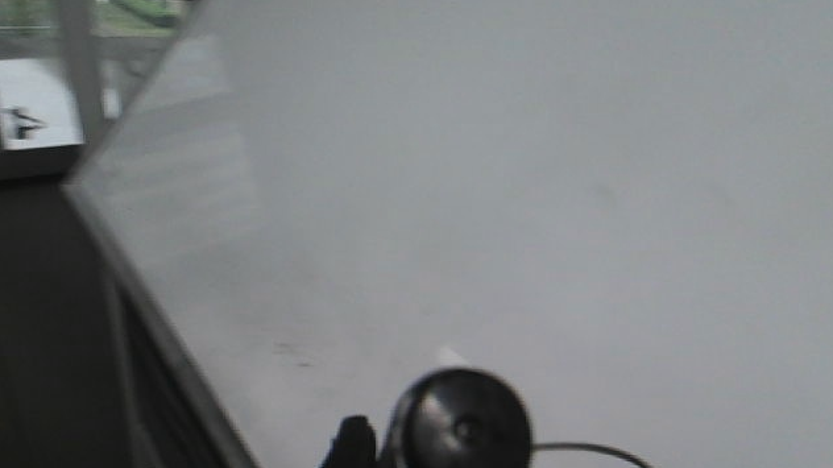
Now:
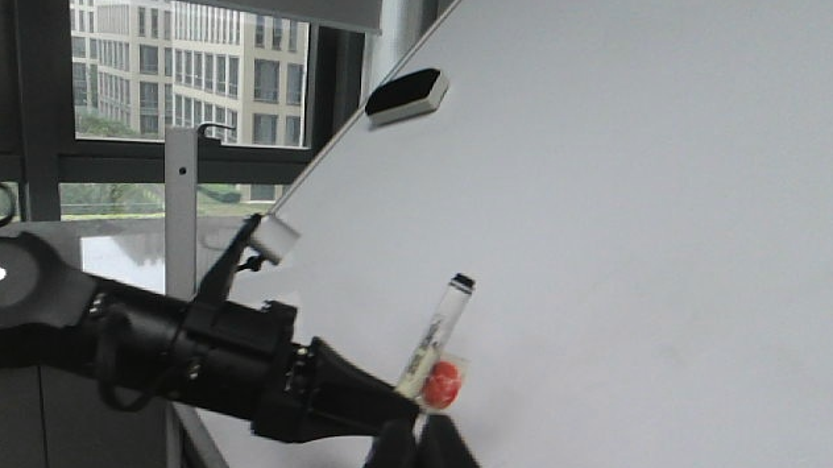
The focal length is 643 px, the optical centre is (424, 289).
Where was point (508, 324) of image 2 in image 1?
[441, 159]
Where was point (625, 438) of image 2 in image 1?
[551, 276]
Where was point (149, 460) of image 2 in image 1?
[87, 302]
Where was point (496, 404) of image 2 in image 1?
[425, 243]
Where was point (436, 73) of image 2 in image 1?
out of view
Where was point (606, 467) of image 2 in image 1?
[530, 305]
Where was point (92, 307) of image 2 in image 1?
moved
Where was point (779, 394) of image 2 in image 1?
[708, 230]
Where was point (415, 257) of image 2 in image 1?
[346, 84]
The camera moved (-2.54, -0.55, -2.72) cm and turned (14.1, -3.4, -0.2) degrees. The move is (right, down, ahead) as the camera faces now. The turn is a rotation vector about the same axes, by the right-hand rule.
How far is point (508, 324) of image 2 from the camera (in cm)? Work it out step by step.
Match in image 1: (441, 159)
Lens distortion: small
With the camera's turn undone = (441, 159) rotated by (-14.1, 3.4, 0.2) degrees = (479, 319)
Shift in x = 479 − 508 = -29 px
Pixels from centre = 479 − 424 = 55 px
Depth = (focal length × move right − pixels from centre × move ahead) ÷ shift = (643 × (-2.54) − 55 × (-2.72)) ÷ (-29) = (-1633.22 − (-149.6)) ÷ (-29) = -1483.62 ÷ (-29) = 51.2 cm
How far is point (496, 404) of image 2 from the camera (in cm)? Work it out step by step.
Match in image 1: (425, 243)
Lens distortion: small
With the camera's turn undone = (425, 243) rotated by (-14.1, 3.4, 0.2) degrees = (464, 403)
Shift in x = 464 − 496 = -32 px
Pixels from centre = 464 − 424 = 40 px
Depth = (focal length × move right − pixels from centre × move ahead) ÷ shift = (643 × (-2.54) − 40 × (-2.72)) ÷ (-32) = (-1633.22 − (-108.8)) ÷ (-32) = -1524.42 ÷ (-32) = 47.6 cm
